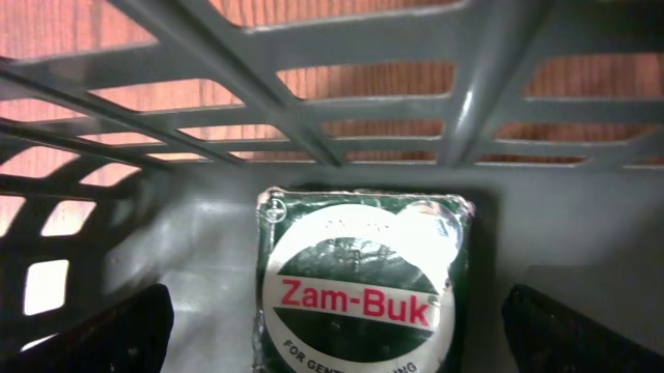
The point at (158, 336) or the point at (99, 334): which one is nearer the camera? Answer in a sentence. Of the point at (158, 336) and the point at (99, 334), the shallower in depth is the point at (99, 334).
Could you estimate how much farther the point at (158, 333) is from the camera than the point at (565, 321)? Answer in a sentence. From the camera, the point at (158, 333) is more distant than the point at (565, 321) by 2.1 cm.
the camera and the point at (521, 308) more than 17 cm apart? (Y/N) N
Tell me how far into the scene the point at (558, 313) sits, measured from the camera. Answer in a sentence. From where the picture was taken, the point at (558, 313) is about 7.4 cm away.
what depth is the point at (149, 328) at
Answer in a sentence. Relative to the camera, the point at (149, 328) sits at a depth of 8.8 cm.
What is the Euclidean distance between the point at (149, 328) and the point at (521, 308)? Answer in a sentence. The point at (149, 328) and the point at (521, 308) are 9.6 cm apart.
